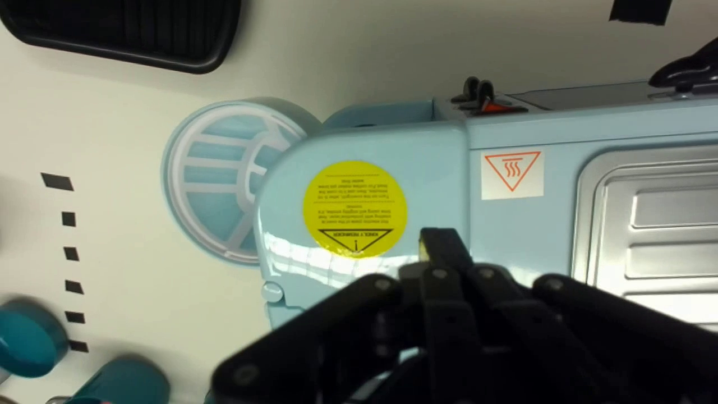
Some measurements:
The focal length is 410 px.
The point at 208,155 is 17.6 cm above the table.
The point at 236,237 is 18.2 cm above the table.
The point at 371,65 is 0.0 cm above the table.
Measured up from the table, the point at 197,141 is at 18.5 cm.
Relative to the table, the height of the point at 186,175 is 18.7 cm.
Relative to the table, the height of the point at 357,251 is 21.5 cm.
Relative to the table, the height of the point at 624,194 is 20.5 cm.
